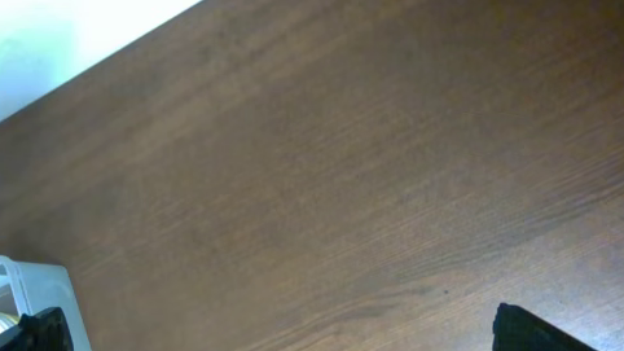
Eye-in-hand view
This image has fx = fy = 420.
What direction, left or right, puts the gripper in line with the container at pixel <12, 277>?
Left.
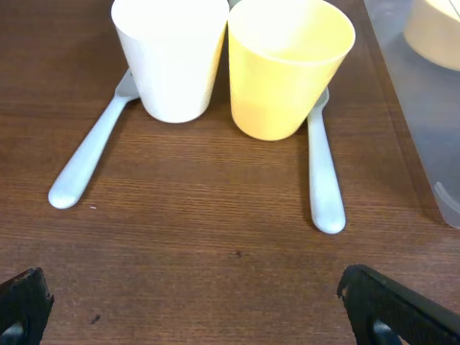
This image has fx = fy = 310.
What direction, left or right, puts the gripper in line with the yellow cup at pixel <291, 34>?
Right.
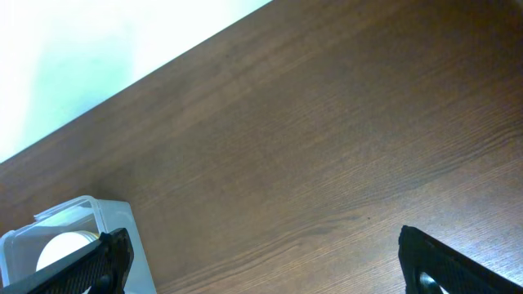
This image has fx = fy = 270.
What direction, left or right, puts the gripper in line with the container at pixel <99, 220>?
Left.
